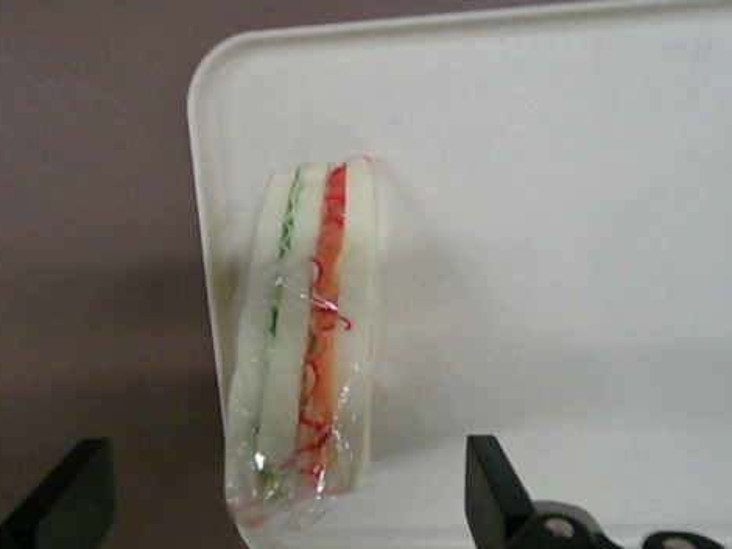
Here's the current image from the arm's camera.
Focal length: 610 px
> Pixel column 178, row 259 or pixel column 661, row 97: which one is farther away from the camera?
pixel column 178, row 259
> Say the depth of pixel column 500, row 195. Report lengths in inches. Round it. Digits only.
11
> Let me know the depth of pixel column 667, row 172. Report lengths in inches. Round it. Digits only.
11
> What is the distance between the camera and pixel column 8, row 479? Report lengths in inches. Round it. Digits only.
13
